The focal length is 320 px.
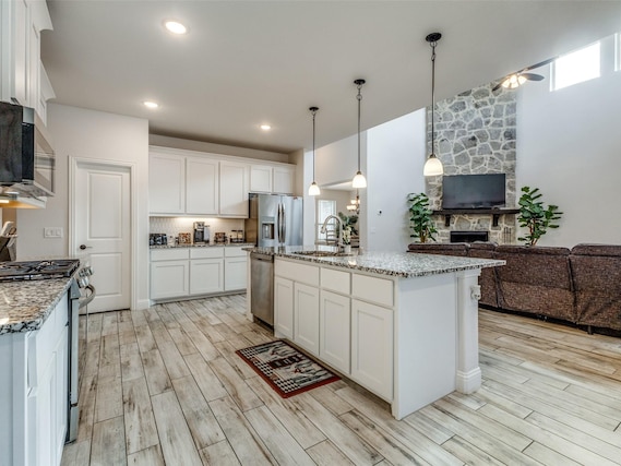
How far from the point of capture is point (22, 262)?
7.44 feet

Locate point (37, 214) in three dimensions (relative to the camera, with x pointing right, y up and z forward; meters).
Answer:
(-3.21, 0.22, 3.89)

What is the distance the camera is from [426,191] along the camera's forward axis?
7.95 metres

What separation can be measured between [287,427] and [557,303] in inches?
129

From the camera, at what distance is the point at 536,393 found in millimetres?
2143

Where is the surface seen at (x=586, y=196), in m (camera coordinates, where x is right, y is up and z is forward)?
(5.40, 0.70, 6.01)

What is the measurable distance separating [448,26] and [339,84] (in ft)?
4.02

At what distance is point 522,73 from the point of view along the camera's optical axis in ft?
16.4

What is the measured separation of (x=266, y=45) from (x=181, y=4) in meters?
0.68

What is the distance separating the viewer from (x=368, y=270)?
2.02 meters

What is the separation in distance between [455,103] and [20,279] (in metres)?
8.67

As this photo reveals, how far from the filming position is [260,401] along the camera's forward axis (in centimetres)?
213

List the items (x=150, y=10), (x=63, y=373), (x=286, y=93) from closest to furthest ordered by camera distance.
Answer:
(x=63, y=373) < (x=150, y=10) < (x=286, y=93)

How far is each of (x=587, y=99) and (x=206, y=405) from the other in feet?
27.0

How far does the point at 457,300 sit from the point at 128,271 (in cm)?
418

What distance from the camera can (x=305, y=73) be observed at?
10.2 feet

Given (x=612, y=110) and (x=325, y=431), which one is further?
(x=612, y=110)

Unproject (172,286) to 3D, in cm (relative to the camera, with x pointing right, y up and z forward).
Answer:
(-201, -79, 477)

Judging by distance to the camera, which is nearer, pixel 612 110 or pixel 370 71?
pixel 370 71

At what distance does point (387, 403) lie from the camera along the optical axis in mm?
2034

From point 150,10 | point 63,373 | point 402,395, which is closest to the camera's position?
point 63,373

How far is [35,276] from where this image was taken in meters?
1.70

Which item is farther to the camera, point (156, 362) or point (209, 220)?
point (209, 220)
